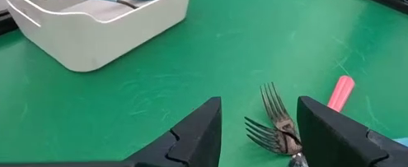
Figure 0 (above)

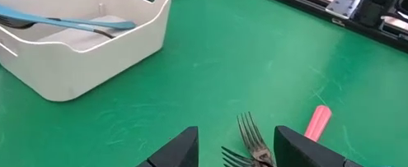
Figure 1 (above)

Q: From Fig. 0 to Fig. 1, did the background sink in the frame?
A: yes
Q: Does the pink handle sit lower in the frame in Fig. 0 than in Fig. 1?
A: no
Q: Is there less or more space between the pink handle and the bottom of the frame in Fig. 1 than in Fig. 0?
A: less
